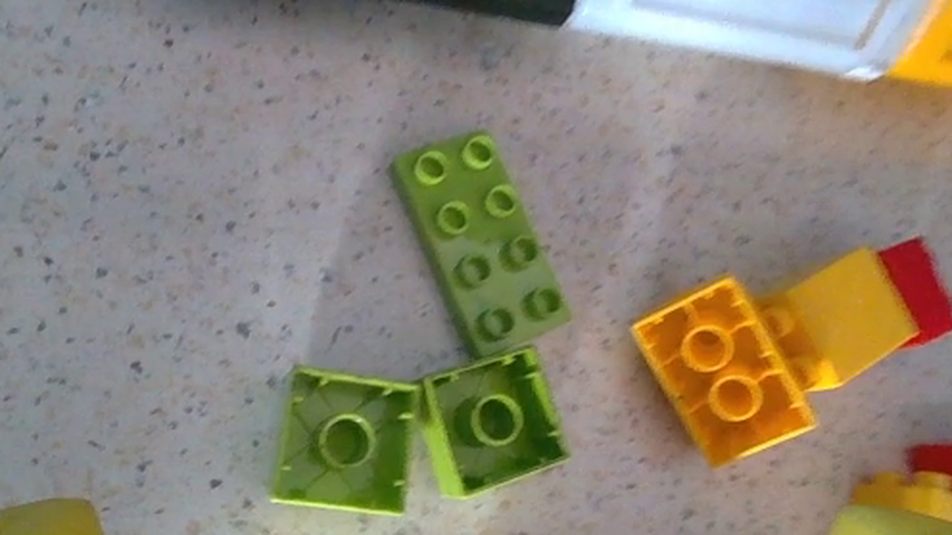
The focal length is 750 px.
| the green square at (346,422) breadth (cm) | 3.1 |
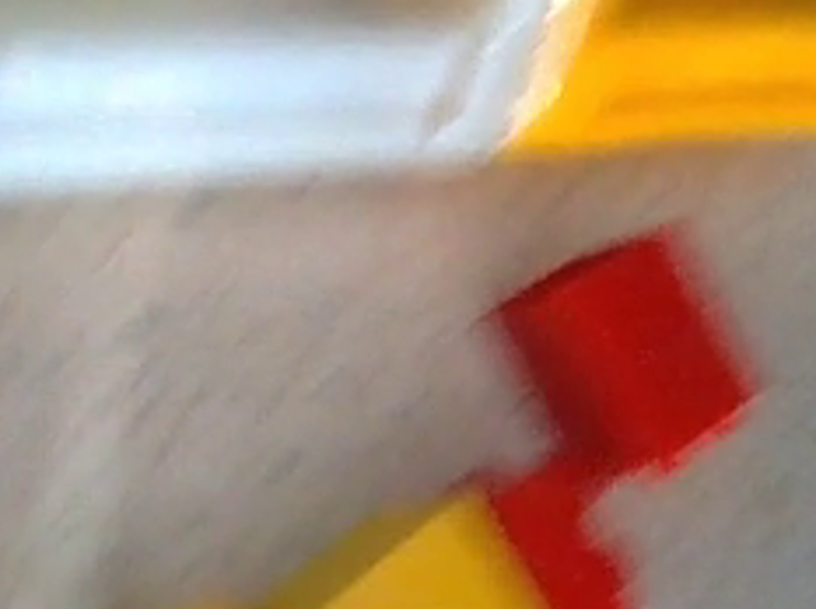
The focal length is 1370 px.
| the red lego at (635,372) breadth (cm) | 3.7 |
